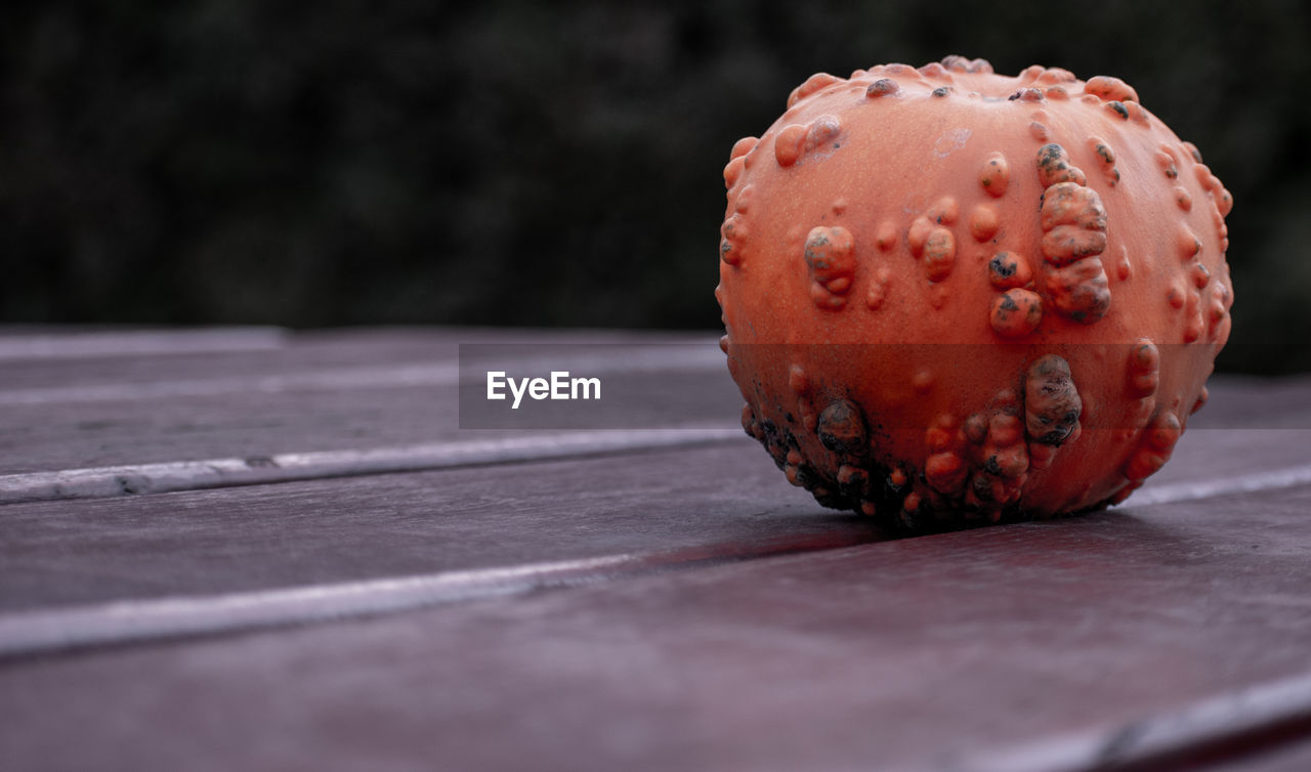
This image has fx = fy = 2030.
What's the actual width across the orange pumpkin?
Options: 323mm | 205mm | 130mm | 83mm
130mm
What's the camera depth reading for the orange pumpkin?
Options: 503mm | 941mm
503mm
